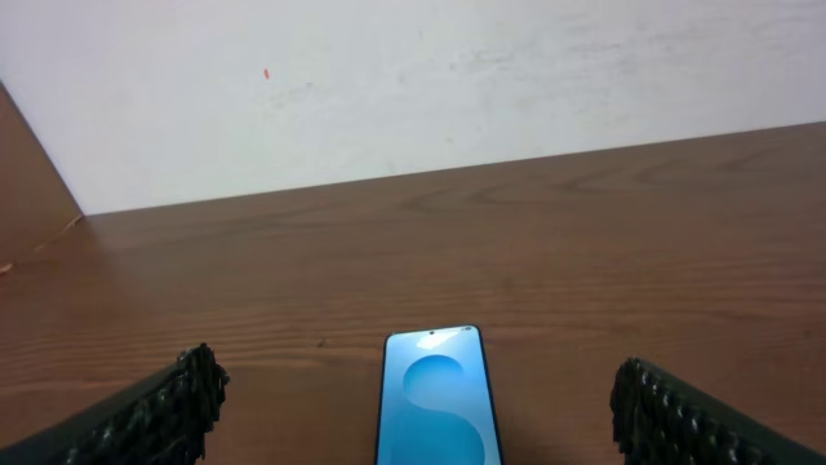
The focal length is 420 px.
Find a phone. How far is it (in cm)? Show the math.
Location: (436, 413)
Endpoints: (381, 395), (491, 395)
Size in the image = 491 − 381 = 110 px
Actual size ≈ 7.4 cm
Distance from the camera = focal length × actual size / size in the image = 420 × 7.4 / 110 = 28.3 cm
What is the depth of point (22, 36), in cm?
52.7
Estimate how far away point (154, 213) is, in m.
0.62
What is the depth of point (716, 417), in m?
0.07
